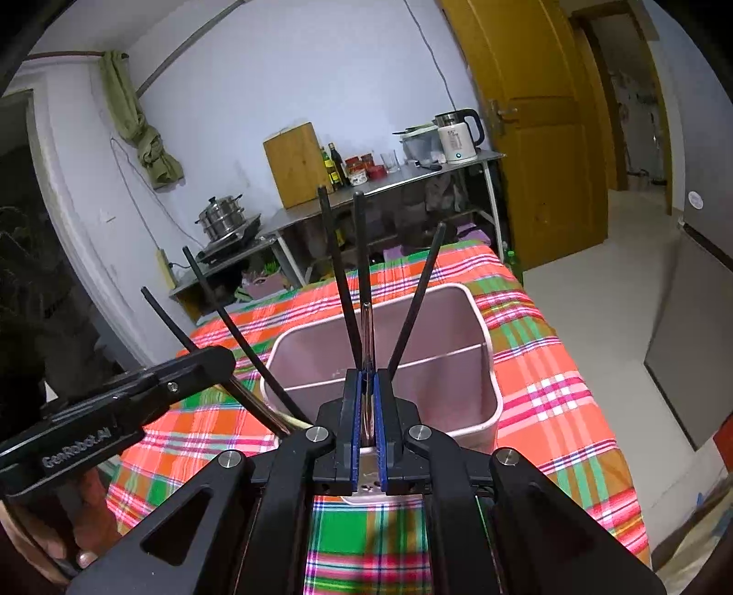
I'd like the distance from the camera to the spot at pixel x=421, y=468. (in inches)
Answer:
Around 2.6 inches
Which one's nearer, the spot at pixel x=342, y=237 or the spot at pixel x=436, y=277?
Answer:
The spot at pixel x=436, y=277
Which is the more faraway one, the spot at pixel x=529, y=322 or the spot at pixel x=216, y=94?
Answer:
The spot at pixel x=216, y=94
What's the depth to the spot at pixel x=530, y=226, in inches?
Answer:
Around 51.1 inches
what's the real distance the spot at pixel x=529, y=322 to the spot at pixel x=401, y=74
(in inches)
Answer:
Around 61.4 inches
